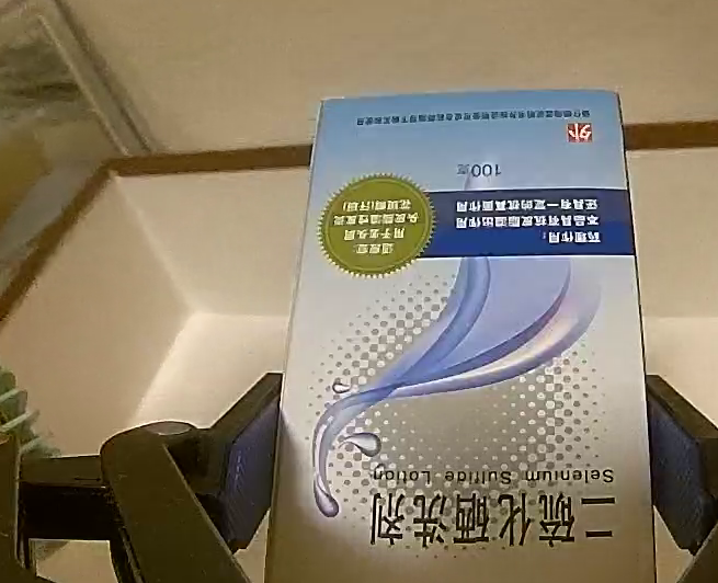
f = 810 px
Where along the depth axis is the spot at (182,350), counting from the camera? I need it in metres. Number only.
0.475
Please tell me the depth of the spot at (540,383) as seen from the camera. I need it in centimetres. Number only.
12.2
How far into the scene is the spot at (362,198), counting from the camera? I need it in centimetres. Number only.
14.2
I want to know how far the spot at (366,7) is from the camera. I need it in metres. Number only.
0.508
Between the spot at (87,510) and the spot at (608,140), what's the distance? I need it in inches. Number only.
4.0
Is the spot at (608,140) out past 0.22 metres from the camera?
No
